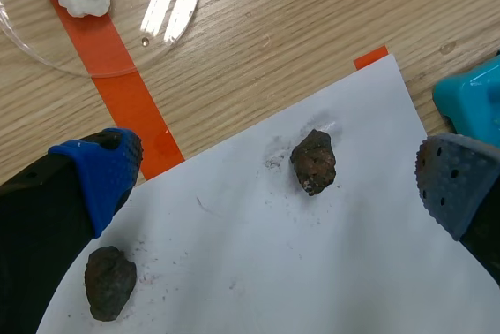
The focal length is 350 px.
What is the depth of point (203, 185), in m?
0.16
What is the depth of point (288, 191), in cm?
16.8
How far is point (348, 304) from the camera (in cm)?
17.2
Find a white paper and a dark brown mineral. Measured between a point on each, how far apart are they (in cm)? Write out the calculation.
White paper: pixel (247, 261), depth: about 16.5 cm
Dark brown mineral: pixel (109, 276), depth: about 14.1 cm
Difference in the image plane: about 5.7 cm
Depth difference = 16.5 - 14.1 = 2.4 cm
Total distance = sqrt(difference in the image plane^2 + depth difference^2) = sqrt(5.7^2 + 2.4^2) = 6.2 cm
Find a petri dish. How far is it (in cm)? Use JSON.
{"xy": [152, 6], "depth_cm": 16.0}
